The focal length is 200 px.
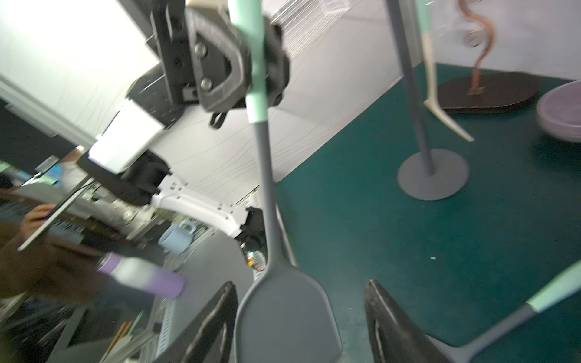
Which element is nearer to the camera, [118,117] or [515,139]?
[118,117]

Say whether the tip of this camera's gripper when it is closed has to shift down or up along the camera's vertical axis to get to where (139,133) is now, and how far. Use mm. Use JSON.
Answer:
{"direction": "up", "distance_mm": 115}

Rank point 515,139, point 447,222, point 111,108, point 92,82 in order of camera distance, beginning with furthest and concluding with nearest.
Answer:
point 111,108 → point 92,82 → point 515,139 → point 447,222

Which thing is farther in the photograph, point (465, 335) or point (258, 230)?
point (258, 230)

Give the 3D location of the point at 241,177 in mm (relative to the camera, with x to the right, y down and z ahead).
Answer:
(-219, 2, 799)

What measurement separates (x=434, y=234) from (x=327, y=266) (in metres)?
0.236

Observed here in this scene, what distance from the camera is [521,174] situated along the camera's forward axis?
395 millimetres

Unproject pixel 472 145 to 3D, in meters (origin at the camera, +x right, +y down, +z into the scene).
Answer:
(0.411, -0.067, 0.480)

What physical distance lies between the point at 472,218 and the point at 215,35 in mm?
496

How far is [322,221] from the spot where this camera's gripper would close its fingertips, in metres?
0.489

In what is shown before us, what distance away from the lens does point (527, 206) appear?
0.360 m

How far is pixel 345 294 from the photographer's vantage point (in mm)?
430

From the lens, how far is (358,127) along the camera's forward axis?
746 mm

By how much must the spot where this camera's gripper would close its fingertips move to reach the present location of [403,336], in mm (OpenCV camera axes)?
(33, -2, -29)

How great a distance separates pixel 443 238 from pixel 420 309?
0.133 metres

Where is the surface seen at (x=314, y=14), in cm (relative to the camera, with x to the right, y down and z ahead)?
(4.8, -44.2, 59.4)

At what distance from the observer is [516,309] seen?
11.62 inches

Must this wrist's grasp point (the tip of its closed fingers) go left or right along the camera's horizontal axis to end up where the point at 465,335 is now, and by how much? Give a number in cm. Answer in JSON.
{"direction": "right", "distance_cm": 25.3}

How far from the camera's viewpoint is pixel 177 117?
29.8cm

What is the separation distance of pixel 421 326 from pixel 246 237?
14.45 inches

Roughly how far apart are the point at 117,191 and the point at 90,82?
1.314 feet

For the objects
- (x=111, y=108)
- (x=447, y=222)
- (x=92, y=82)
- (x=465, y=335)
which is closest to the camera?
(x=465, y=335)

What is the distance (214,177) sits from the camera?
2.525ft

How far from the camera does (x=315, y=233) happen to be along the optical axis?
0.562 meters

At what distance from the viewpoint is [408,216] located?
45.9 centimetres

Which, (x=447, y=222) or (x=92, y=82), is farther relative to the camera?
(x=92, y=82)

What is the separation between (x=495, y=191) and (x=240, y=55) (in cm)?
51.6
